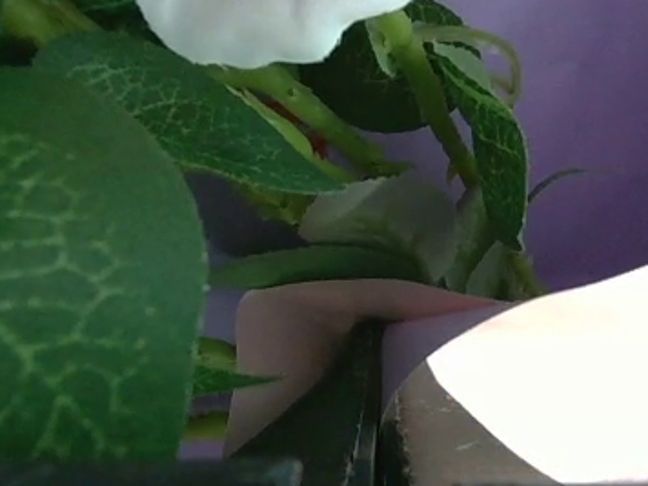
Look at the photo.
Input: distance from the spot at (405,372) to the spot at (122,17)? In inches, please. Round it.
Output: It comes to 3 in.
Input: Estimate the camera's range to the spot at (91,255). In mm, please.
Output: 63 mm or so.
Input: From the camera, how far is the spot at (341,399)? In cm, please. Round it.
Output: Maybe 10 cm.
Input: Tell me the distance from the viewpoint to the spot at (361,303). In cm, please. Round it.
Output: Somewhere near 13 cm.
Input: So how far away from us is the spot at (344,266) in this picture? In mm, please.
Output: 136 mm or so.
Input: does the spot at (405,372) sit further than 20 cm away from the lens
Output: No
